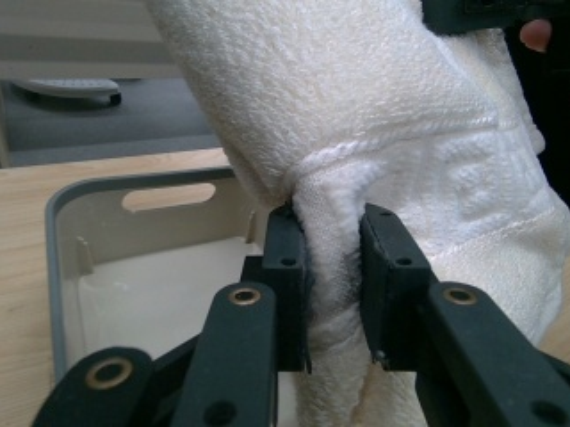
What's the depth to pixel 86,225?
I'd estimate 32.2 cm.

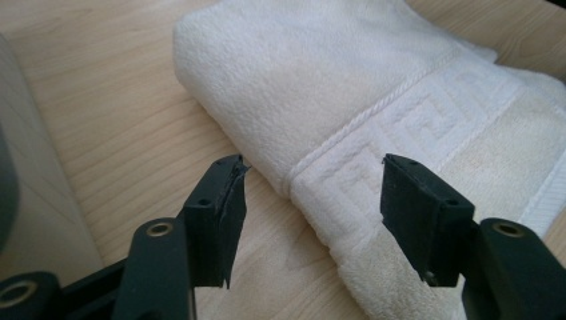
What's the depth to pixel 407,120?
I'd estimate 14.9 cm.

